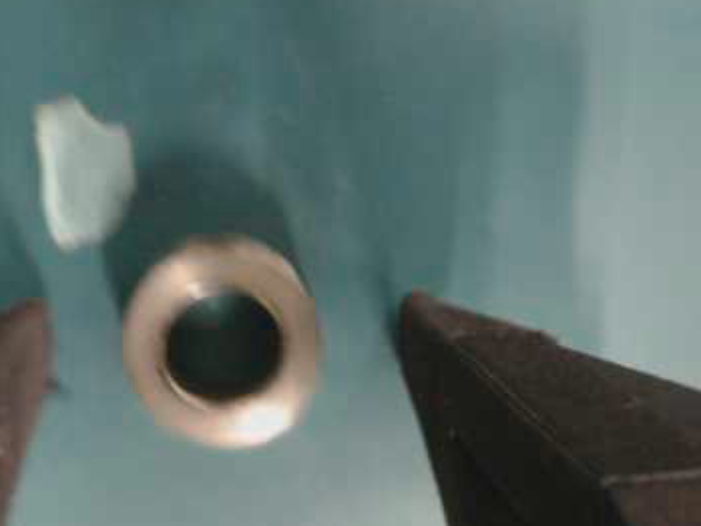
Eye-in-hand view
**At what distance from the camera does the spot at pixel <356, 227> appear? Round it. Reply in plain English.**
The estimated depth of the spot at pixel <356, 227> from the camera is 0.16 meters.

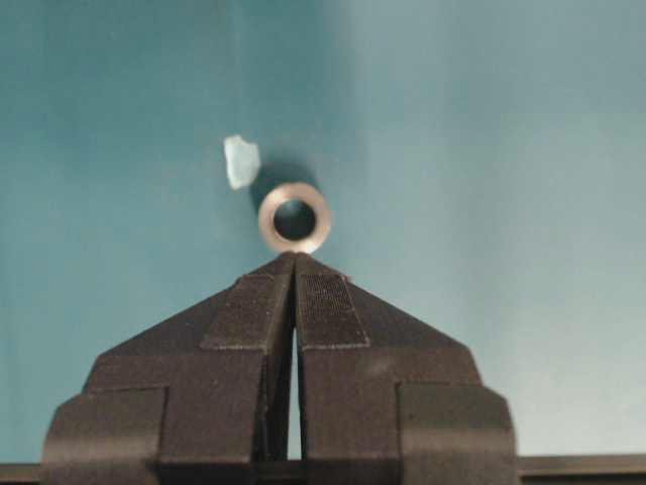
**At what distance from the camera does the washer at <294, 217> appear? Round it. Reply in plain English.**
The estimated depth of the washer at <294, 217> from the camera is 0.22 meters.

